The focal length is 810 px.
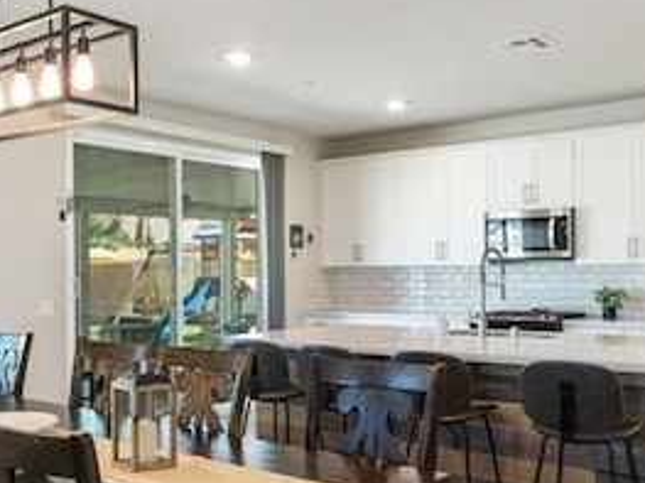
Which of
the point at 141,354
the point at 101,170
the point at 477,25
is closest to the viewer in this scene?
the point at 141,354

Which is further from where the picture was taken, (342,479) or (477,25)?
(477,25)

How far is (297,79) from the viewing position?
5.71 meters

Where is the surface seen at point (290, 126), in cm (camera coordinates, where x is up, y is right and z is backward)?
(106, -31, -747)

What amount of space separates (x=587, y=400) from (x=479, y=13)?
82.3 inches

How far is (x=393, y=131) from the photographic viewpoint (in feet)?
25.9

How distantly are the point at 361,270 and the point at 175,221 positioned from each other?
90.3 inches

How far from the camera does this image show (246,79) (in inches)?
222

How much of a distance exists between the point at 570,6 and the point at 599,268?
3018 millimetres

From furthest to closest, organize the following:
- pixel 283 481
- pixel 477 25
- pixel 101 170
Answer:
pixel 101 170 → pixel 477 25 → pixel 283 481

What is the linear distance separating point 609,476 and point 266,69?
10.6 ft

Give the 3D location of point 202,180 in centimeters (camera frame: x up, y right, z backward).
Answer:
(51, -103, -677)

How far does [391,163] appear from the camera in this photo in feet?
24.9

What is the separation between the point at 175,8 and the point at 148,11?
14 cm

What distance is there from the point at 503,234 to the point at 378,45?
8.46 feet

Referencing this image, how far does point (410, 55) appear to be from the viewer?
203 inches

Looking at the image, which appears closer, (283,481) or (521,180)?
(283,481)

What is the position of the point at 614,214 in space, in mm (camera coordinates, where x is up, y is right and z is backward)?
(201, 2242, -6507)

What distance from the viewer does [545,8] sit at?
4.33 meters

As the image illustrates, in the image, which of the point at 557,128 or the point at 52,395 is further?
the point at 557,128

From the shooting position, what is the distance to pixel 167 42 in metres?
4.69

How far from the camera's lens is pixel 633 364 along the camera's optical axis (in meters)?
3.56

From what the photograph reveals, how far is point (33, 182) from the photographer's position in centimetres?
523
